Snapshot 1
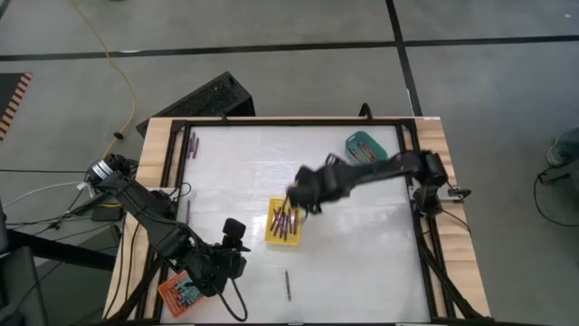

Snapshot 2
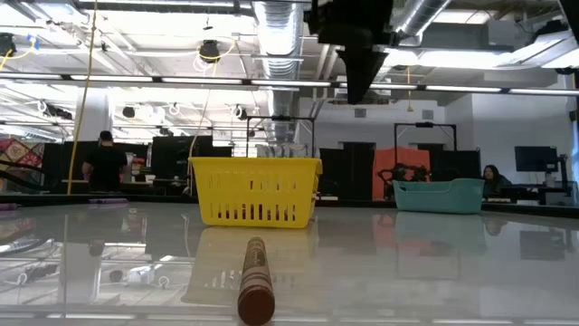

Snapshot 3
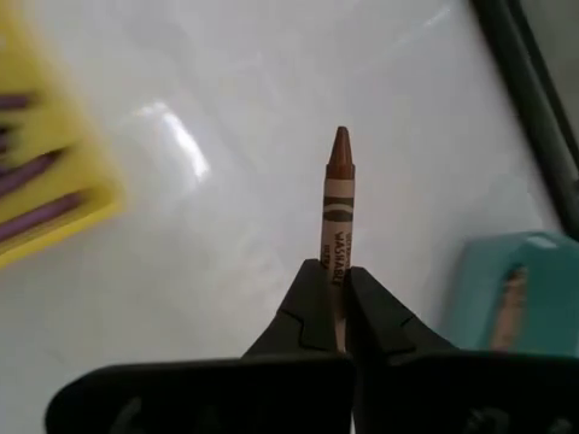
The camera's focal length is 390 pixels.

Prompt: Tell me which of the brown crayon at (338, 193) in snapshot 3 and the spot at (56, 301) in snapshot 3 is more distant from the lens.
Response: spot at (56, 301) in snapshot 3

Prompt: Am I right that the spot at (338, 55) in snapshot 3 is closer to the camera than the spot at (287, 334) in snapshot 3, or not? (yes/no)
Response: no

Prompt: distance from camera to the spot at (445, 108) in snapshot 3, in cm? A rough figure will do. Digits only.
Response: 37

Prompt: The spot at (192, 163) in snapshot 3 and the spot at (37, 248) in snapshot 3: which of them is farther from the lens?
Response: spot at (192, 163) in snapshot 3

